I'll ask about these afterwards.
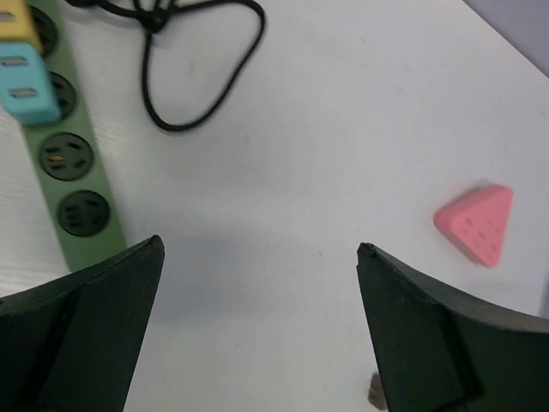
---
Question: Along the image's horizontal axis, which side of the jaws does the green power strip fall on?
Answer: left

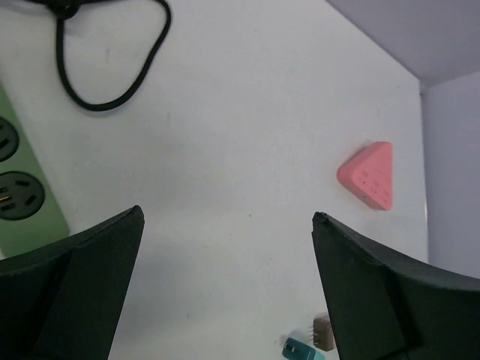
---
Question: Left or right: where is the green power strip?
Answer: left

